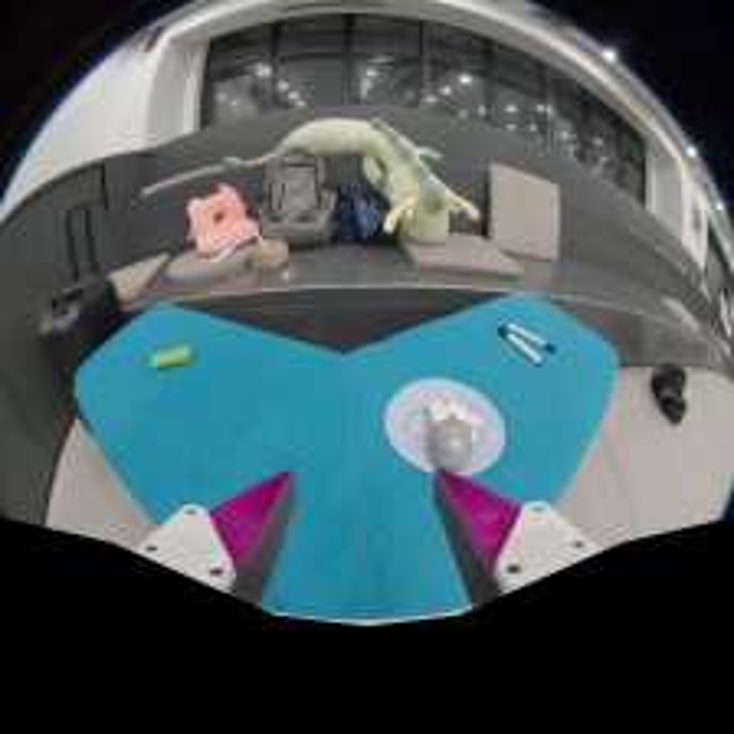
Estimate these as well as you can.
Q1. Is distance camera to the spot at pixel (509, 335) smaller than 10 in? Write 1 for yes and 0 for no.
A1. 0

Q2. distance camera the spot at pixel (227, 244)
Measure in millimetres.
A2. About 995 mm

